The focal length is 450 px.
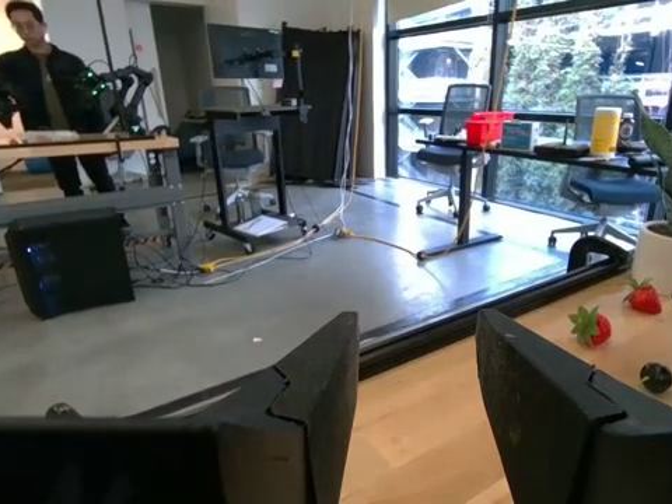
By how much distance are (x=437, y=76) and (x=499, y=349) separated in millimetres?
4582

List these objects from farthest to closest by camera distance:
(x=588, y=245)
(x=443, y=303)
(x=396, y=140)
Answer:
1. (x=396, y=140)
2. (x=443, y=303)
3. (x=588, y=245)

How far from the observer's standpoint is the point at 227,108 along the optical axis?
9.650ft

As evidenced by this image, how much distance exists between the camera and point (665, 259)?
517 mm

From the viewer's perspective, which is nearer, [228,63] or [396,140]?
[228,63]

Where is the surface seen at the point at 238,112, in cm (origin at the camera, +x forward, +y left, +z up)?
(291.8, 60.3, 87.4)

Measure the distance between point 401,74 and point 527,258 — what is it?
258.9cm

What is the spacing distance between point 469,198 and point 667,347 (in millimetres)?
2731

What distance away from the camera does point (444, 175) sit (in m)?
4.517

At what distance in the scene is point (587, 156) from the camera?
74.66 inches

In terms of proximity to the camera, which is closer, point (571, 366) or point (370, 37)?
point (571, 366)

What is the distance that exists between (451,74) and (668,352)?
4.160 m

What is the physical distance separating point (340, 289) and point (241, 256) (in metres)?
0.816

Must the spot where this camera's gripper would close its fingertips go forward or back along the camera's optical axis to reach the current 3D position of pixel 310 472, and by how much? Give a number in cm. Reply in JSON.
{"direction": "back", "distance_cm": 4.6}

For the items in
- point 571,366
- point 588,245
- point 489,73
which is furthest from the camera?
point 489,73

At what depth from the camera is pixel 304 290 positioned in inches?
101.89

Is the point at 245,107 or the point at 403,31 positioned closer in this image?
the point at 245,107

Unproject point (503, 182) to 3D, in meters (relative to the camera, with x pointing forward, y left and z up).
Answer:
(3.731, -1.421, 0.588)

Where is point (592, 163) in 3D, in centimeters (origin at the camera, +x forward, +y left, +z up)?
(178.9, -107.0, 37.1)

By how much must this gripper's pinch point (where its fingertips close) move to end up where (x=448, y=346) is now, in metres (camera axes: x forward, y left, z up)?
(0.336, -0.092, -0.075)

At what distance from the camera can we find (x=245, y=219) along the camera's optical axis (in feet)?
11.362

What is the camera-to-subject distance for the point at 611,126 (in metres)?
1.940

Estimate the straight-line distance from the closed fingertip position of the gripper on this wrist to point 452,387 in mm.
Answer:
305

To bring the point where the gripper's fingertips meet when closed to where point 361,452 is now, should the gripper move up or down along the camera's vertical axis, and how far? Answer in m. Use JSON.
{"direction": "down", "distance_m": 0.124}

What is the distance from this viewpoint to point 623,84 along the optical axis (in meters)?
3.027

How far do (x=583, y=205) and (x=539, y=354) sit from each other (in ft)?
11.550

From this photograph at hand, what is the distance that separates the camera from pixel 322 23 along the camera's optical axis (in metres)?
4.461
